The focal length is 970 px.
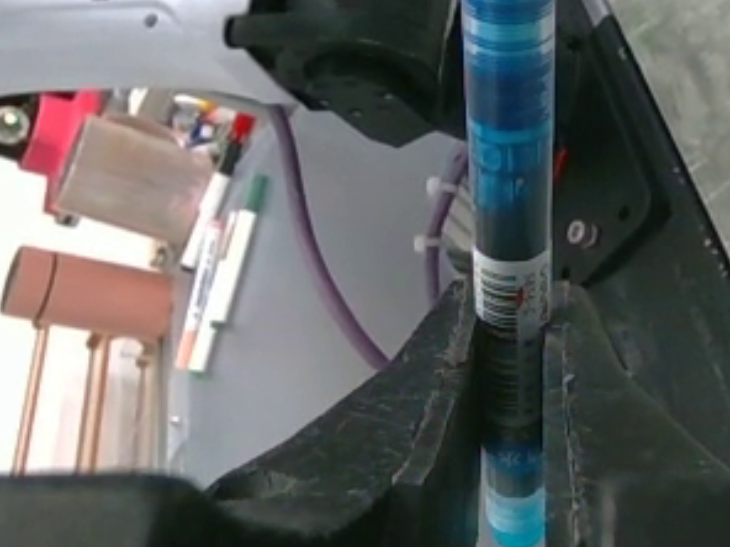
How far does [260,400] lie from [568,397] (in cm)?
60.4

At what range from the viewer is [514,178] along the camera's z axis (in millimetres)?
109

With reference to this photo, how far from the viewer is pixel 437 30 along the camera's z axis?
369 millimetres

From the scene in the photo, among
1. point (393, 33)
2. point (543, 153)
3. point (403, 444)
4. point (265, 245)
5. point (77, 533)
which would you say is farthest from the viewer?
point (265, 245)

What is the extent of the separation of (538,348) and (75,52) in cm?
33.2

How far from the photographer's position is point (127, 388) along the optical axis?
96.29 inches

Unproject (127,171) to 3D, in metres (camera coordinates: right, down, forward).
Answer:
(-0.199, -0.089, 0.875)

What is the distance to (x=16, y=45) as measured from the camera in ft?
1.352

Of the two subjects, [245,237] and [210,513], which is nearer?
[210,513]

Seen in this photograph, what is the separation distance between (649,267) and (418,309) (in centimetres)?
17.5

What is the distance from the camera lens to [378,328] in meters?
0.560

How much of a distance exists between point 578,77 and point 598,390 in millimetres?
348

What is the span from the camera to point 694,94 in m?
0.368

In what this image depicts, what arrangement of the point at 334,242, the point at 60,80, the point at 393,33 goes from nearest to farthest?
the point at 393,33, the point at 60,80, the point at 334,242

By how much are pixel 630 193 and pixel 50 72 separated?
0.794 feet

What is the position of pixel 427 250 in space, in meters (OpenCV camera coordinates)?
(0.033, -0.012, 0.507)

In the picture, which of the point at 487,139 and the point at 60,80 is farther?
the point at 60,80

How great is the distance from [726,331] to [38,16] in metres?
0.293

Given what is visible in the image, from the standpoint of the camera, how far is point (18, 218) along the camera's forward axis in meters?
2.702

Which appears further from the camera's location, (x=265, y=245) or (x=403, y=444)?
(x=265, y=245)

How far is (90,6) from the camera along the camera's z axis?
397mm

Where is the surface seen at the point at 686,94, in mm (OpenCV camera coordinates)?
(129, -72, 371)

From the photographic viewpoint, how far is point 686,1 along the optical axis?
1.256ft
